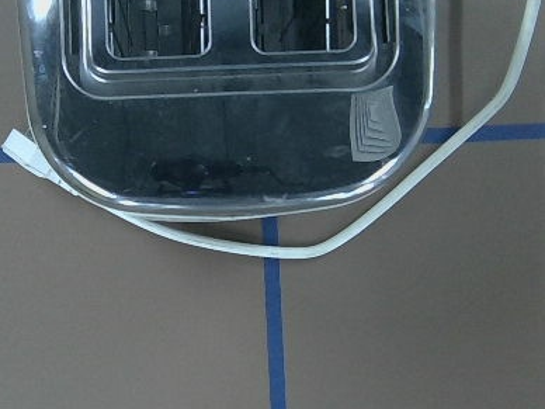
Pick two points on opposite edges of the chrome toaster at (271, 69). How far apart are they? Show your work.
Physical size ≈ 14.5 cm
Edges: (24, 69), (436, 69)
Size in the image = 436 - 24 = 412 px
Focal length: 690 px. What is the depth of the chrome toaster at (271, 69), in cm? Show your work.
Distance from the camera = focal length · physical size / size in the image = 690 · 14.5 / 412 = 24.3 cm
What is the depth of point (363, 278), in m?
0.428
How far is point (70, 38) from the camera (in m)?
0.240
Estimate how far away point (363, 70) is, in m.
0.240
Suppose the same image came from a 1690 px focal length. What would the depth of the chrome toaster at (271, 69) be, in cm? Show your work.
Distance from the camera = focal length · physical size / size in the image = 1690 · 14.5 / 412 = 59.5 cm
